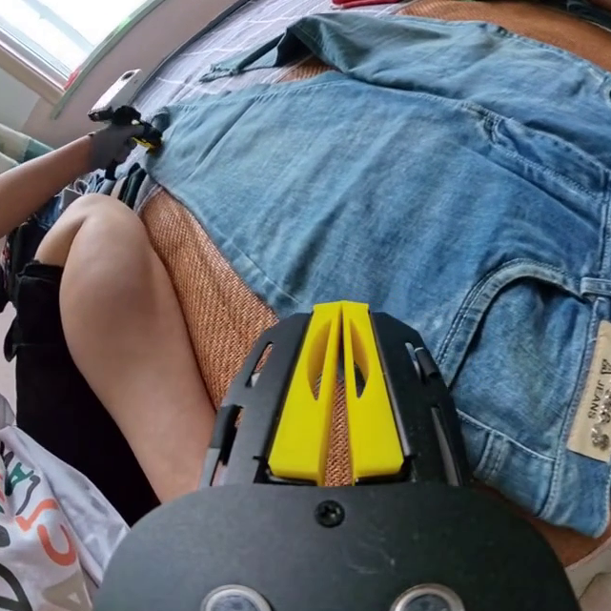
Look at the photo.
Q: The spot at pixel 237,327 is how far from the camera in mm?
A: 249 millimetres
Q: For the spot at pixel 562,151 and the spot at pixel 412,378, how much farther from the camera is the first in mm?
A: 64 millimetres
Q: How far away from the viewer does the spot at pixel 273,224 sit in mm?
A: 272 millimetres
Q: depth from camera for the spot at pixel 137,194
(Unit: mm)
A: 485 millimetres
